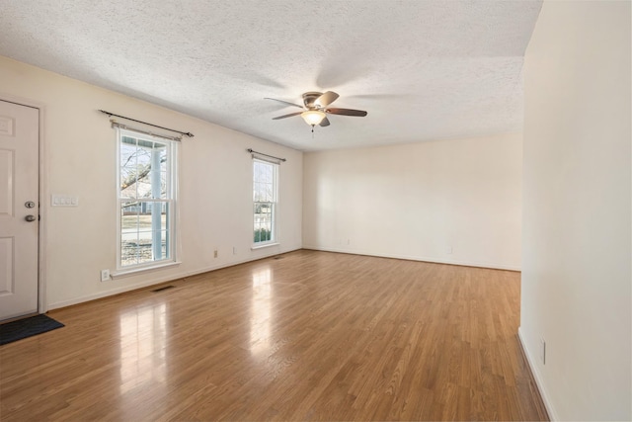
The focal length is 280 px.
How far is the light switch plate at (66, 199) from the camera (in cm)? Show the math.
Opposite edges: (50, 200), (78, 201)
Physical size ≈ 30.1 cm
Size in the image = √((78 - 50)² + (201 - 200)²) = 28 px
Distance from the camera = focal length · physical size / size in the image = 280 · 30.1 / 28 = 301.0 cm
